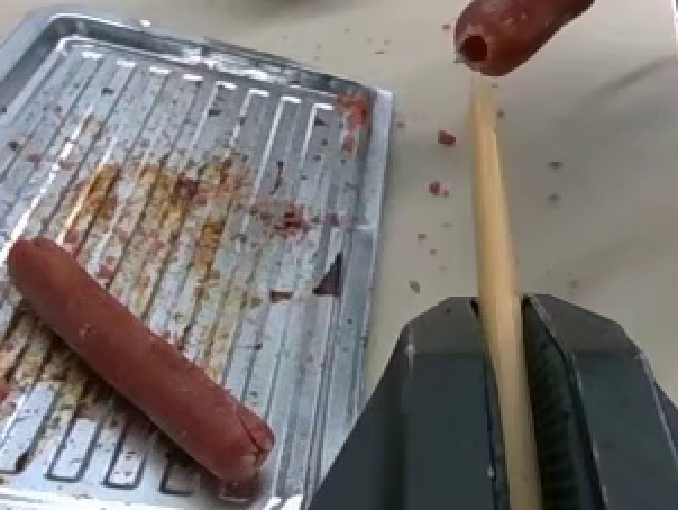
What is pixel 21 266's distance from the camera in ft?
0.787

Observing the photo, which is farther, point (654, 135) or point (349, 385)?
point (654, 135)

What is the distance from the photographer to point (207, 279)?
0.857ft

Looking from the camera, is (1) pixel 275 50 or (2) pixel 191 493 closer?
(2) pixel 191 493

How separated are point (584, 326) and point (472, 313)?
0.012 meters

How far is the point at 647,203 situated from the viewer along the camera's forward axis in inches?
12.69

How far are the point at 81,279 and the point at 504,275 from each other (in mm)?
158

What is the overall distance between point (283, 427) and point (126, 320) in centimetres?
4.7

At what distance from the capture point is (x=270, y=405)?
0.744ft

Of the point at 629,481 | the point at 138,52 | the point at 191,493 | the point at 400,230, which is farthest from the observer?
the point at 138,52

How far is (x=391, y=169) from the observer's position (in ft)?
1.066

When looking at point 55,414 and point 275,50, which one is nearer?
point 55,414

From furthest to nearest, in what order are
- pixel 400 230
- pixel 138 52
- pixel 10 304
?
pixel 138 52 > pixel 400 230 > pixel 10 304

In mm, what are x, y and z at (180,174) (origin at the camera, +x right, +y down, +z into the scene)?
(-52, -27, 301)

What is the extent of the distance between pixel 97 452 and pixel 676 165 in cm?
25.1

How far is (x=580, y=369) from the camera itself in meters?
0.074

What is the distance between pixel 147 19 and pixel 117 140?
0.109m

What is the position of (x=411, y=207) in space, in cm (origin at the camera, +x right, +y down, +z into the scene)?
(2.6, -1.6, 30.8)

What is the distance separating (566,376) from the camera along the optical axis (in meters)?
0.074

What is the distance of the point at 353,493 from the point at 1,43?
33.6cm

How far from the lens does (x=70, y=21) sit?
0.363 metres

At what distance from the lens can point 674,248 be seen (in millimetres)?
303

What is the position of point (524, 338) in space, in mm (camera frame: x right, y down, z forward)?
(19, 9, 91)
